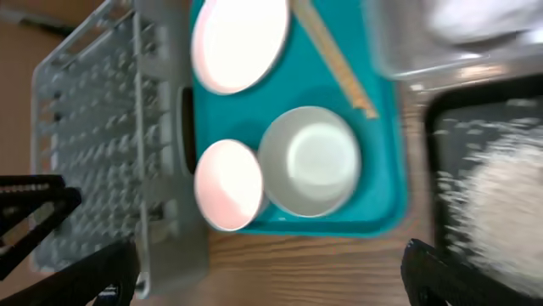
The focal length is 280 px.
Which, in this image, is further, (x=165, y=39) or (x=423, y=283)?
(x=165, y=39)

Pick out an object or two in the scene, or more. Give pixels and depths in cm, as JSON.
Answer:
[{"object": "rack", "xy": [94, 127], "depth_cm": 64.3}, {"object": "rice", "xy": [501, 204], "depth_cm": 23.8}, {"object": "plate", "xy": [240, 42], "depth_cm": 41.7}]

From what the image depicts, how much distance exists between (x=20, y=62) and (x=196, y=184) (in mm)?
789

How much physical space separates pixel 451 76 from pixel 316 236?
0.227m

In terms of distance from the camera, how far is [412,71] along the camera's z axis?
0.639ft

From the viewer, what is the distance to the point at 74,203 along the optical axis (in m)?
0.250

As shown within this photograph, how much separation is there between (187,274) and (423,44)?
1.433 feet

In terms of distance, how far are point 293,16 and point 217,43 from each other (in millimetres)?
137

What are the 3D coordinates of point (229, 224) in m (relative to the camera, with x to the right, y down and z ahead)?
(-0.053, 0.097, 0.369)

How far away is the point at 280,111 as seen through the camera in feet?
1.242

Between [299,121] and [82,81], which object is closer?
[299,121]

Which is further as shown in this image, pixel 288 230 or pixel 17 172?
pixel 17 172

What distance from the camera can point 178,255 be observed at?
0.414 m

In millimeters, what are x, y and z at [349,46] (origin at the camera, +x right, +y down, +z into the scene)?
(96, -125, 325)

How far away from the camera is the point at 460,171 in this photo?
0.258m

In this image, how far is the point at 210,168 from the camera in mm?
404

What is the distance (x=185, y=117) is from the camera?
458 millimetres

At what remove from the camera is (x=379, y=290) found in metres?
0.299
